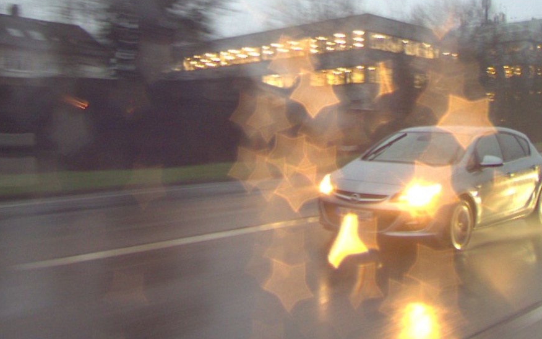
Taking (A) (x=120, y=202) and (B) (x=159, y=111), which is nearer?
(A) (x=120, y=202)

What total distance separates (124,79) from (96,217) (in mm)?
13565

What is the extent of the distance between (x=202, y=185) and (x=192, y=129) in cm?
873

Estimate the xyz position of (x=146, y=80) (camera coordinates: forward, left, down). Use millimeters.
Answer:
(21751, 4510, -3063)

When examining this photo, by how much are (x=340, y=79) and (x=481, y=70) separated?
11207 mm

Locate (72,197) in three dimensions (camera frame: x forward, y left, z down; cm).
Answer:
(1147, 381, 53)

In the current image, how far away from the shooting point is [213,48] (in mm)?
24301

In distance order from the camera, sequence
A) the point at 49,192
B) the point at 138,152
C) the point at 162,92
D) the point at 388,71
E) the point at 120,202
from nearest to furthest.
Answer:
the point at 120,202, the point at 49,192, the point at 138,152, the point at 162,92, the point at 388,71

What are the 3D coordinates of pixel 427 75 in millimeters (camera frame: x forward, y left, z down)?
(45164, -10873, -6425)

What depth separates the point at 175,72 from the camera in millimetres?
22161

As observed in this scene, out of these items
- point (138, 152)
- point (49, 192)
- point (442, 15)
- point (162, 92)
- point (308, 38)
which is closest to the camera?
point (49, 192)

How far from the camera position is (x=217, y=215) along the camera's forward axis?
965cm

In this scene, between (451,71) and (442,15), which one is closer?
(451,71)

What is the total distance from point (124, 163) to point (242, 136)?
21.5 feet

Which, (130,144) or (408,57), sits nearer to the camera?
(130,144)

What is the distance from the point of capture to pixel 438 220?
7541 mm

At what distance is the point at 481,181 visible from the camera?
8.03 metres

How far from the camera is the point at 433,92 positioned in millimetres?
45848

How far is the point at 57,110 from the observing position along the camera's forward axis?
54.4 ft

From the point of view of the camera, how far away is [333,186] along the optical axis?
7780 millimetres

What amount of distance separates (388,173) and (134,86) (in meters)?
15.9

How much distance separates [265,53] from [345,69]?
361 inches

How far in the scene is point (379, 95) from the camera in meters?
39.9
